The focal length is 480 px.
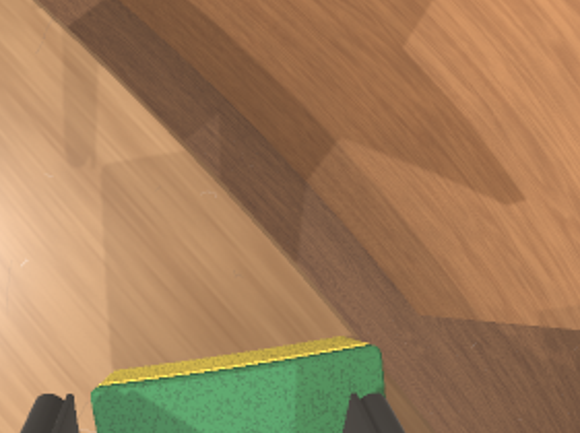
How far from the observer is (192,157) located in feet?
0.57

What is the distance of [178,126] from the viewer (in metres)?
0.84

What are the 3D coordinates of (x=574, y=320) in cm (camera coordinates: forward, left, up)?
(45.6, -31.8, -9.8)

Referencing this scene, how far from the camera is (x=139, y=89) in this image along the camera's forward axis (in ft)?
2.75

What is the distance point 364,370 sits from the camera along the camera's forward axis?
0.443 feet

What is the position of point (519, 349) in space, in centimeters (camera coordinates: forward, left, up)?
(90.6, -49.3, -25.5)

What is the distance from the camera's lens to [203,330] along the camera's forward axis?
0.16 m

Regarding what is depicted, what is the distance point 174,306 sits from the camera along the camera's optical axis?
163 millimetres

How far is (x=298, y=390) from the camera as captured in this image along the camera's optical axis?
13.0cm

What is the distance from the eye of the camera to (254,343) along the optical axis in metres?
0.17

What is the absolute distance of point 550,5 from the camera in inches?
10.23

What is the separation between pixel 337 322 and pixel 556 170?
28.7 centimetres

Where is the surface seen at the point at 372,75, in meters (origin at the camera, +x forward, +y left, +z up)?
(0.479, -0.089, 0.146)
